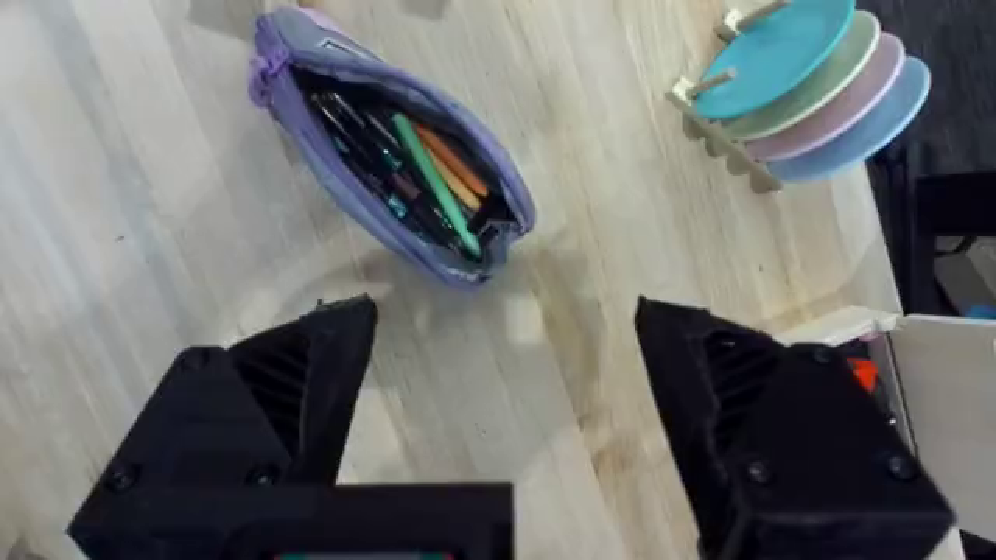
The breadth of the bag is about 8.6cm.
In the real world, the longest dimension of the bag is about 20.3cm.
